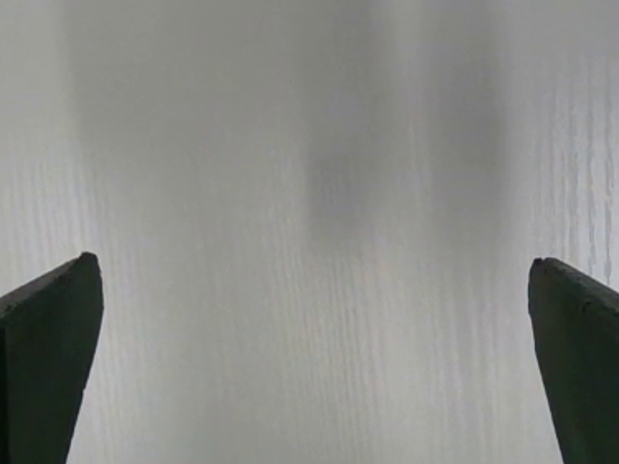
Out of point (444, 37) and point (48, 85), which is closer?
point (444, 37)

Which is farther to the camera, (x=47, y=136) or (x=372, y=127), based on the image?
(x=47, y=136)

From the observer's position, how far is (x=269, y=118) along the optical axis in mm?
258

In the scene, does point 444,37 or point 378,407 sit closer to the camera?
point 444,37

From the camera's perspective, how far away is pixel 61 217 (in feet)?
0.926

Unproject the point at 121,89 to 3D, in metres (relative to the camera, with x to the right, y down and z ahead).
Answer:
(-0.071, -0.054, 0.268)

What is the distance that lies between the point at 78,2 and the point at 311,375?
16.5 centimetres

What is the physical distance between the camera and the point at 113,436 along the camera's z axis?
294 millimetres

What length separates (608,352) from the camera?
10.8 cm

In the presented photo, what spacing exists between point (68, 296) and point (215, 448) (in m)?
0.170

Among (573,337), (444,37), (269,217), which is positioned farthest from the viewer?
(269,217)

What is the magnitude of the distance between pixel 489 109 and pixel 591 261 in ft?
0.206

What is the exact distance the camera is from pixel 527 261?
24.7 centimetres

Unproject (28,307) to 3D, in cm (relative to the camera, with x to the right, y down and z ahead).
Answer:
(-4.4, 1.2, 11.5)

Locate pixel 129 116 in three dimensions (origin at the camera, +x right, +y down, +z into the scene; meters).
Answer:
(-0.068, -0.044, 0.269)

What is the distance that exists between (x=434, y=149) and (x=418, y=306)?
0.057 metres

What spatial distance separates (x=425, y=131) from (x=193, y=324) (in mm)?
114

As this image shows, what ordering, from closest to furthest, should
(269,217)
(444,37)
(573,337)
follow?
1. (573,337)
2. (444,37)
3. (269,217)

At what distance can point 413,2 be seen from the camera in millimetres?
240

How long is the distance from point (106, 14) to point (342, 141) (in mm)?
101

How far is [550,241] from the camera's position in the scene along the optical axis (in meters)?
0.245

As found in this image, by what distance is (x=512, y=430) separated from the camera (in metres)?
0.259

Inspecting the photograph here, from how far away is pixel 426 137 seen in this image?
247 millimetres
